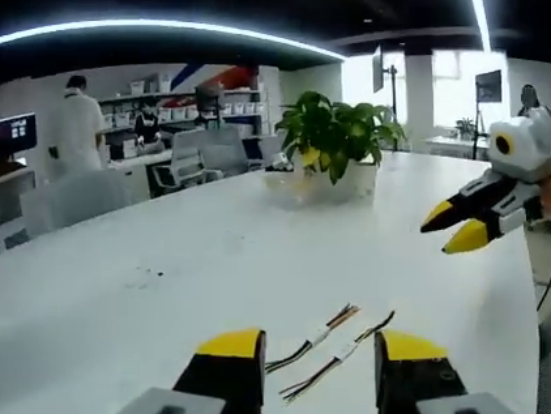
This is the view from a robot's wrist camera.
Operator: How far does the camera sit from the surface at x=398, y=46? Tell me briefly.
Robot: I'd estimate 4.46 meters.
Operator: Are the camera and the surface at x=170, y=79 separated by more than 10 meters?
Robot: no
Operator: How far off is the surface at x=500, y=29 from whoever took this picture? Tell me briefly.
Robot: About 2.70 meters.
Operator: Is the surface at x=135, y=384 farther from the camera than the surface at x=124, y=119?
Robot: no
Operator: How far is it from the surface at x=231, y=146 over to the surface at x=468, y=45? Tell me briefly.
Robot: My estimate is 4.58 meters.
